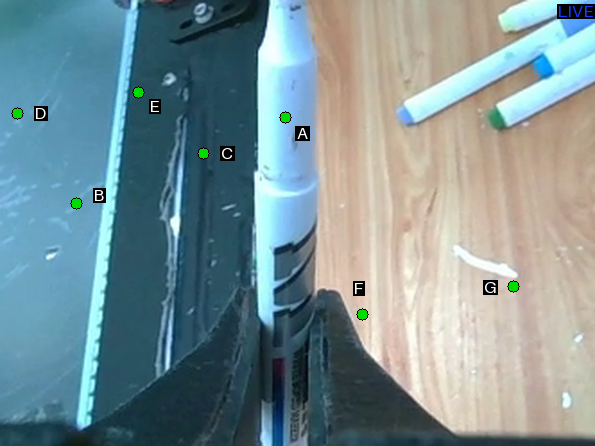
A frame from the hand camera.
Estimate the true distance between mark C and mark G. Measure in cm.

21.5 centimetres.

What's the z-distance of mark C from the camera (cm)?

44.0 centimetres.

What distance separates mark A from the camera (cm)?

10.2 centimetres.

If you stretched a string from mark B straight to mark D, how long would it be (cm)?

13.2 centimetres.

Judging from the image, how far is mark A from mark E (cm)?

41.6 centimetres.

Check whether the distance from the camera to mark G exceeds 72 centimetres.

No.

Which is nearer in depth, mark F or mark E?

Mark F.

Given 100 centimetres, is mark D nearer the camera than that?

Yes.

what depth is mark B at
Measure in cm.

48.2 centimetres.

